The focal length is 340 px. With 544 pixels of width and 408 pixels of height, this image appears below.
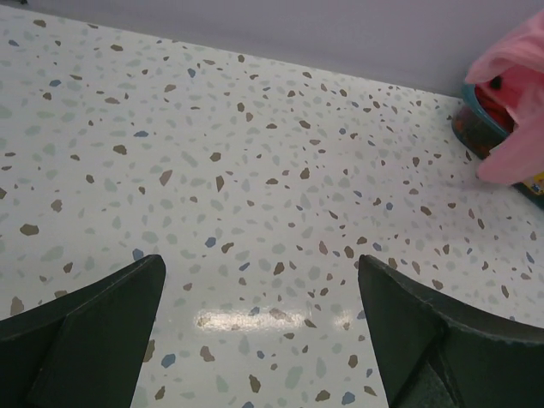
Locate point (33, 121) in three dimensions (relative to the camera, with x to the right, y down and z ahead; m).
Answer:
(-0.318, -0.110, 0.448)

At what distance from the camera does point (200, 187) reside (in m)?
0.467

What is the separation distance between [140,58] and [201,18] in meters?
0.135

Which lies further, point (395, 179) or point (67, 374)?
point (395, 179)

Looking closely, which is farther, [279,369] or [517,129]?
[517,129]

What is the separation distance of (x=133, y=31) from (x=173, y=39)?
0.221 ft

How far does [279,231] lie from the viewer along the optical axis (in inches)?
18.41

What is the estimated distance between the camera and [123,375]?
0.108m

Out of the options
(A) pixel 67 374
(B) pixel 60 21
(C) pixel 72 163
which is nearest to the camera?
(A) pixel 67 374

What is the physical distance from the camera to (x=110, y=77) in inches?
20.29

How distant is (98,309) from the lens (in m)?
0.093

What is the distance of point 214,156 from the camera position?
0.497m

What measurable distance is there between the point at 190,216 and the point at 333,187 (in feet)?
0.739

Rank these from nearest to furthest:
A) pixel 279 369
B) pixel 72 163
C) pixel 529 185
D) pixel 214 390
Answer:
pixel 214 390, pixel 279 369, pixel 72 163, pixel 529 185

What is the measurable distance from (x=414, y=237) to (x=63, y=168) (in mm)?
510

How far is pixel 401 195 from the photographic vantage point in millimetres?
559

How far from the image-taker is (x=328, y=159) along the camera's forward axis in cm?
55.4

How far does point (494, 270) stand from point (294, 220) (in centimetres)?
34.8

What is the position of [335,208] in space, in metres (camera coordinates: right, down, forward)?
(0.097, 0.007, 0.510)

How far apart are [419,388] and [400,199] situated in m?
0.503

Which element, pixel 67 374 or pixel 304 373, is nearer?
pixel 67 374

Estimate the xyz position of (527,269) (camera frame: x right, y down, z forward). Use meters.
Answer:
(0.437, 0.112, 0.557)

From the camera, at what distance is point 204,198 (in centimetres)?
46.1
